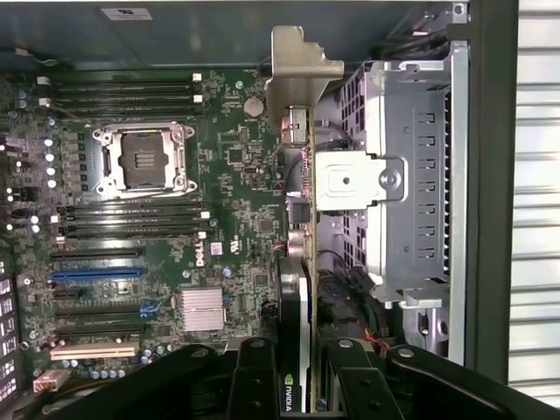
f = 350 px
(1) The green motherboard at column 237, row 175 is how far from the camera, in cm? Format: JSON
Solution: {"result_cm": 36.1}
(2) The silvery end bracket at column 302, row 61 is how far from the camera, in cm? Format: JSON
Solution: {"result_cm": 11.7}
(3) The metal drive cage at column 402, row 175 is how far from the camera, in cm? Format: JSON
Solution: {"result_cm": 28.7}
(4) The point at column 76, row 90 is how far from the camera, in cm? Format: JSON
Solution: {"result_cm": 34.2}
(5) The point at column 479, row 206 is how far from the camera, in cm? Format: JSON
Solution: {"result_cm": 22.3}
